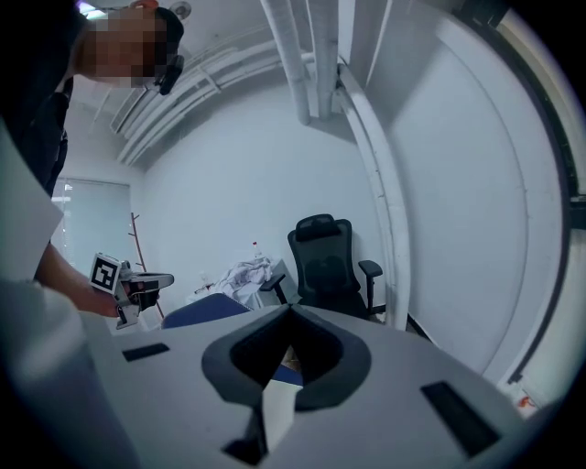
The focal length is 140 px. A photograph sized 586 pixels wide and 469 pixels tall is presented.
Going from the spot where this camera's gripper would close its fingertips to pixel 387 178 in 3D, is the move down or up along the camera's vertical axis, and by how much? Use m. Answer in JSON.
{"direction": "up", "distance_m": 0.357}

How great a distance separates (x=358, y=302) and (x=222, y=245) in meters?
1.318

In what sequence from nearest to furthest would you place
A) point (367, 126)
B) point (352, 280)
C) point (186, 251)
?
1. point (367, 126)
2. point (352, 280)
3. point (186, 251)

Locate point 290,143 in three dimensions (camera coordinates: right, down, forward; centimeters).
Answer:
(-1.7, -86.2, 115.9)

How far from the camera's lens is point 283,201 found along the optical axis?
1213 millimetres

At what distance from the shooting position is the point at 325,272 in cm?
102.6

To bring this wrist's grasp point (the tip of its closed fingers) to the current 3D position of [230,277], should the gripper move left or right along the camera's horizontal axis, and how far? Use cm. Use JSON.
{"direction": "left", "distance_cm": 37.5}

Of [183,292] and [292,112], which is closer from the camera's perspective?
[292,112]

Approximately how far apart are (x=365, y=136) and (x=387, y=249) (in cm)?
75.1

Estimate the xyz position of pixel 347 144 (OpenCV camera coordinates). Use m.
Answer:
(0.493, -0.823, 1.073)

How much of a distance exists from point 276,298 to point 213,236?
0.978 metres

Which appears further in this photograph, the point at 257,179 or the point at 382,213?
the point at 257,179

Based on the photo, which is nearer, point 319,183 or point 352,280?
point 352,280

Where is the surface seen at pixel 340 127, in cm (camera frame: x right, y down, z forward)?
(44.1, -100.4, 106.6)

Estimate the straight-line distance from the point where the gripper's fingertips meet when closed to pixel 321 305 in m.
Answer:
0.933

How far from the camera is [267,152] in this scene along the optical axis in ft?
3.939

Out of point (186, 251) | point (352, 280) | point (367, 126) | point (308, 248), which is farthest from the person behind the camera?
point (186, 251)

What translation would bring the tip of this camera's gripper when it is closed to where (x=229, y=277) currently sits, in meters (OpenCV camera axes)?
(-0.385, 0.202, 0.700)

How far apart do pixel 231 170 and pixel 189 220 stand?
0.766 m

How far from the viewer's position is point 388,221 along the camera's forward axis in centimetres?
73.6

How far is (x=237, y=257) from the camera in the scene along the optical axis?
1345mm

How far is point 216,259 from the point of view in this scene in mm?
1396

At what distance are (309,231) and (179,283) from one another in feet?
6.264

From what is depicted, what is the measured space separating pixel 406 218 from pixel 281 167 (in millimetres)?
1051

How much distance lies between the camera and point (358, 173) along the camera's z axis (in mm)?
1082

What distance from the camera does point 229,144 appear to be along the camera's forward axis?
4.144 feet

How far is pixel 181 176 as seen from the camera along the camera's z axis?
1.413m
